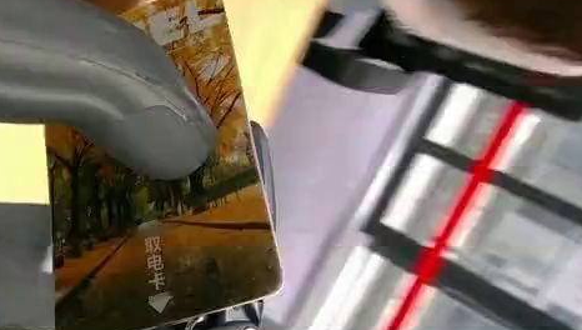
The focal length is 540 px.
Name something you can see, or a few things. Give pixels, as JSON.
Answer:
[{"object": "card", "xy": [165, 234]}]

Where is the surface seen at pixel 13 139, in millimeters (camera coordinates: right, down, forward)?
(-204, -20, 375)

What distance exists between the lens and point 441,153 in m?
3.290

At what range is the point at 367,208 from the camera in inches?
133.22

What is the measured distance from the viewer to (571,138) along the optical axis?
3063 millimetres

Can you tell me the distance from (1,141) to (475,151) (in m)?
3.124

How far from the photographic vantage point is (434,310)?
3.304 m

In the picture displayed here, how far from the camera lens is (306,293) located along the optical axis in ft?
10.845

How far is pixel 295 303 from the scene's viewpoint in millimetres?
3251

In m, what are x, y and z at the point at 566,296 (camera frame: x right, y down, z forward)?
(1.421, 0.699, 3.023)

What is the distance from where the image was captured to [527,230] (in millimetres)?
3131

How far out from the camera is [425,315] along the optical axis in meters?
3.328

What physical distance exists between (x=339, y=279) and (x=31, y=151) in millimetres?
2989
